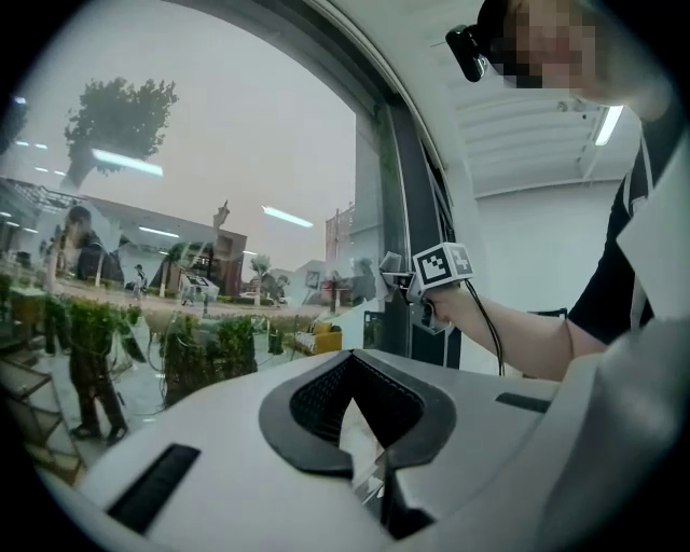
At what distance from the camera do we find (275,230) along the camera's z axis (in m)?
0.465

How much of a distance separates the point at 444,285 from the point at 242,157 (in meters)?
0.636

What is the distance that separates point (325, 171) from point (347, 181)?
11.9 centimetres

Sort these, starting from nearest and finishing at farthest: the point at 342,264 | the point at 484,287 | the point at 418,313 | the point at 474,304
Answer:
1. the point at 474,304
2. the point at 418,313
3. the point at 342,264
4. the point at 484,287

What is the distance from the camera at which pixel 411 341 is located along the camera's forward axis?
0.573 meters

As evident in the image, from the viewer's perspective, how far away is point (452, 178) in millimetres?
1381

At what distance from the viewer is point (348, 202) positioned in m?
0.672

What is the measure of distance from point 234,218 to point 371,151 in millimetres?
840

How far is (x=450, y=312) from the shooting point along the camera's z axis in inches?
10.87

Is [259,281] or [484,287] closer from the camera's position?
[259,281]

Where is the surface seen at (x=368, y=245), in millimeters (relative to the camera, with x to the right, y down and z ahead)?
(94, -117, 708)

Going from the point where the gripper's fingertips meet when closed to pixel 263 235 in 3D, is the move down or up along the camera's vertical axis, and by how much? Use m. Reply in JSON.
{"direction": "up", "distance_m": 0.159}

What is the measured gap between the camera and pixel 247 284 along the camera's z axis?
392 millimetres

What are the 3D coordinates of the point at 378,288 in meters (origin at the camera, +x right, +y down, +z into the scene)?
(0.078, 0.041, 0.390)

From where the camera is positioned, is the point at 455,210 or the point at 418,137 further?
the point at 455,210

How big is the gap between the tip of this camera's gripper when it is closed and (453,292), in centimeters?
25.1

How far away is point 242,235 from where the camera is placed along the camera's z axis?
394mm

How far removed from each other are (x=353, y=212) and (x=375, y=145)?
1.810 ft

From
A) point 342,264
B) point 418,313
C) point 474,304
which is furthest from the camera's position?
point 342,264

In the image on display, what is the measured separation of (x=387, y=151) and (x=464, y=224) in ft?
3.429

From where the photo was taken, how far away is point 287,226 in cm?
49.4

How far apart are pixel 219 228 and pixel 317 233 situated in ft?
1.026

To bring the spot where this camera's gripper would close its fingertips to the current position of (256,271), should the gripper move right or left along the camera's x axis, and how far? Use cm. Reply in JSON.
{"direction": "left", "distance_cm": 25.8}

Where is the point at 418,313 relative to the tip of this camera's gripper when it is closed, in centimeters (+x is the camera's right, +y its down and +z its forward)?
(14.8, 3.7, 22.0)

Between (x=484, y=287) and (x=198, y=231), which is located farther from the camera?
(x=484, y=287)

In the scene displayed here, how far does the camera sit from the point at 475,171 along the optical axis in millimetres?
1686

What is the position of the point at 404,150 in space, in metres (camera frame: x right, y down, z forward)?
(0.303, -0.635, 0.708)
